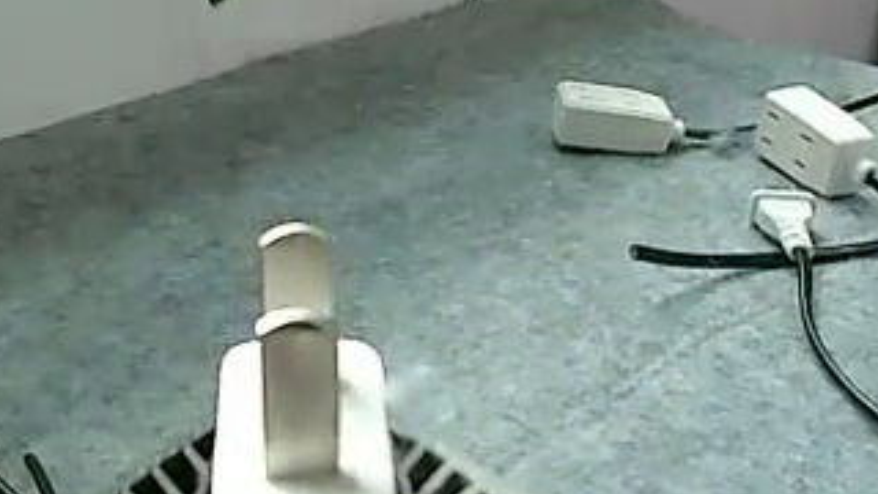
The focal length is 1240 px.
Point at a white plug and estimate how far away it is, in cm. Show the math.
Location: (305, 492)
Opposite edges: (212, 488), (393, 488)
Span in pixels = 393 - 212 = 181 px
Physical span ≈ 1.7 cm
Depth = focal length × physical span / span in pixels = 1240 × 1.7 / 181 = 11.6 cm
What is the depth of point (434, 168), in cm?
52.3
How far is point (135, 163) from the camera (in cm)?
52.4
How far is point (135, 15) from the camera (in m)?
0.571
